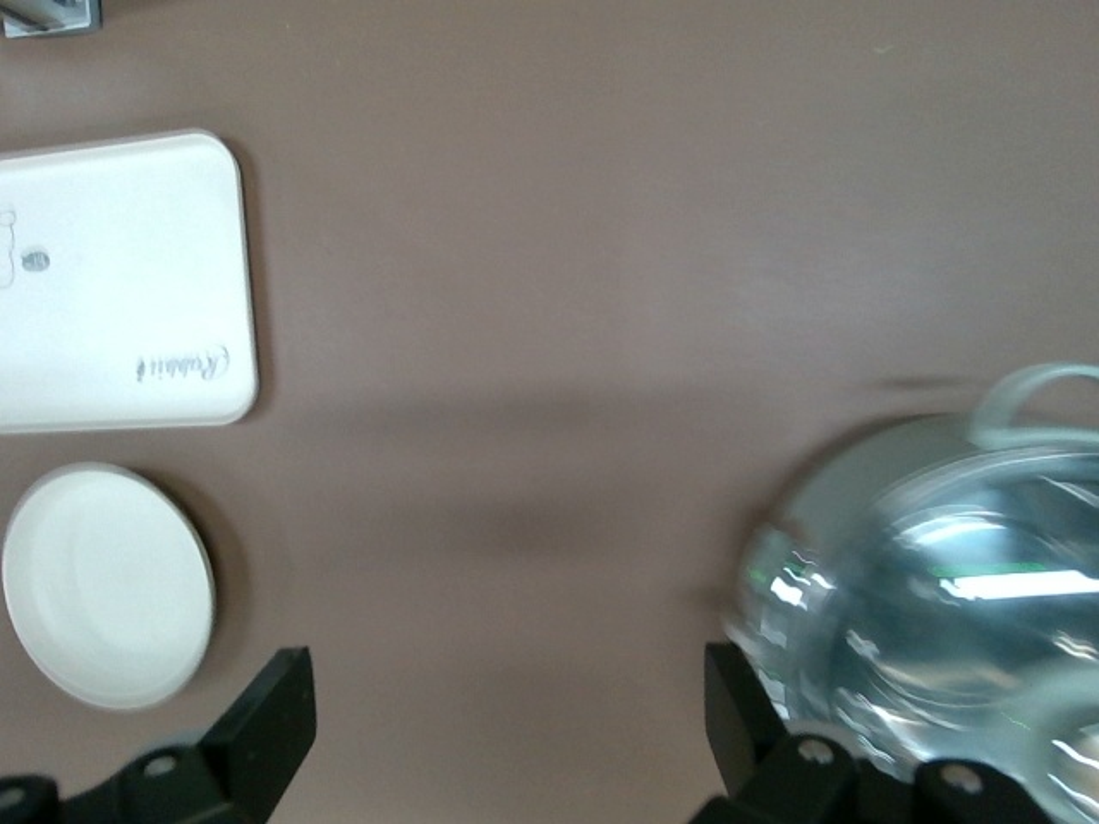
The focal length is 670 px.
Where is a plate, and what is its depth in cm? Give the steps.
Location: (107, 584)
Edges: (108, 466), (108, 709)
Apparent size = 709 - 466 = 243 px
True size ≈ 20.6 cm
Depth = focal length * true size / apparent size = 670 * 20.6 / 243 = 56.8 cm
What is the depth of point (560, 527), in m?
0.47
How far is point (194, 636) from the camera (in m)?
0.53
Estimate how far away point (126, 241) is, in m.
0.51
